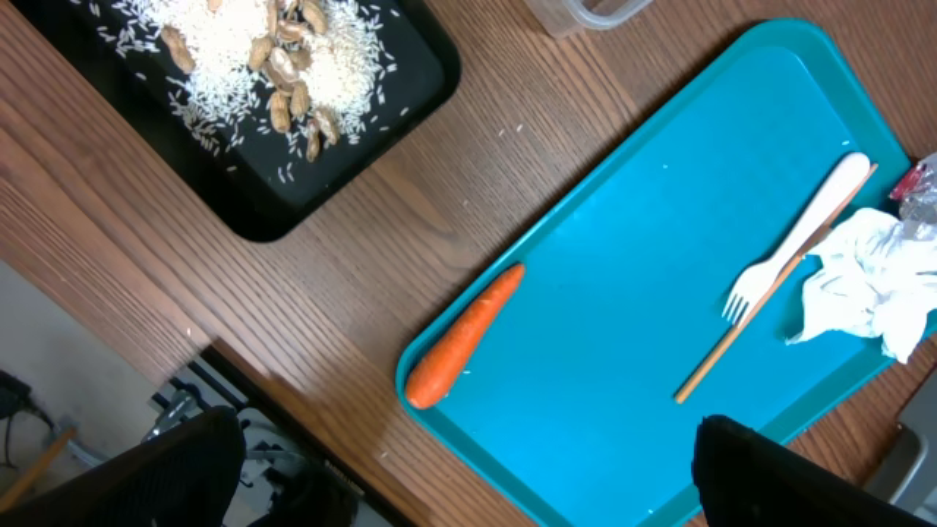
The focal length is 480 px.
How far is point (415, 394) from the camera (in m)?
0.36
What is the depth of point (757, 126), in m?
0.35
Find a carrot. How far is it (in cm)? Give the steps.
Pixel: (434, 375)
Edges: (413, 405), (512, 266)
Span in pixels = sqrt((512 - 413)^2 + (405 - 266)^2) = 171 px
Real span: about 13.1 cm
Distance = focal length * real span / span in pixels = 480 * 13.1 / 171 = 36.8 cm
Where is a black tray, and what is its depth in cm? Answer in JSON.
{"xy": [261, 202], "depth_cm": 34.2}
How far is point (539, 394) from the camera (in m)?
0.40
